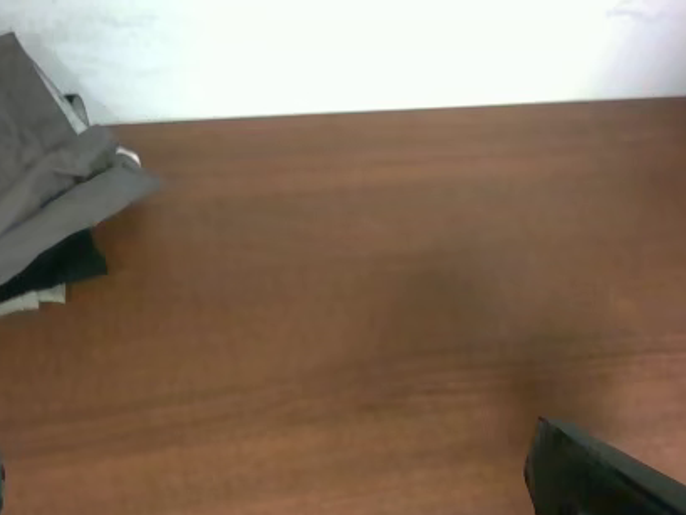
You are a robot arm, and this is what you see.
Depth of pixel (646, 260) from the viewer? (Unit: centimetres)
64.9 centimetres

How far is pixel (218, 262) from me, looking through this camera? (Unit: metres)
0.535 metres

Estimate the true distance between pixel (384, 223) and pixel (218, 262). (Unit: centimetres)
19.1 centimetres

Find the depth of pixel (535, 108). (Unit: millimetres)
826 millimetres

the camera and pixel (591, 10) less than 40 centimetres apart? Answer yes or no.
no

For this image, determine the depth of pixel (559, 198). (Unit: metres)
0.696 metres

